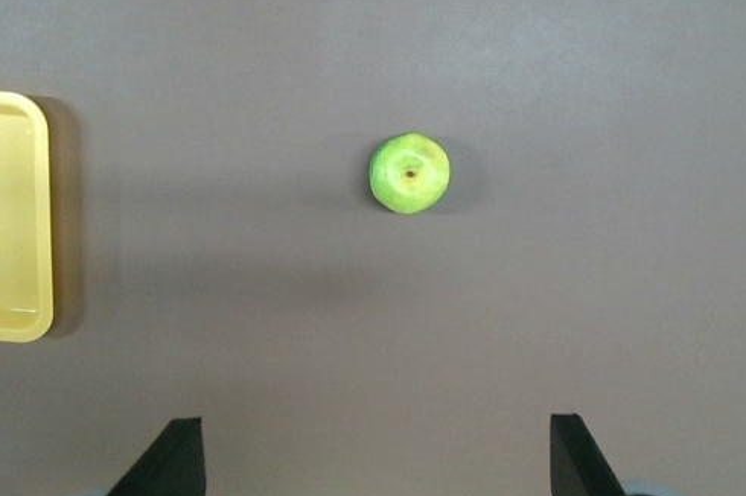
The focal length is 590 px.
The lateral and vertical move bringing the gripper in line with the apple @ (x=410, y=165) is 0 in right and 2 in up.
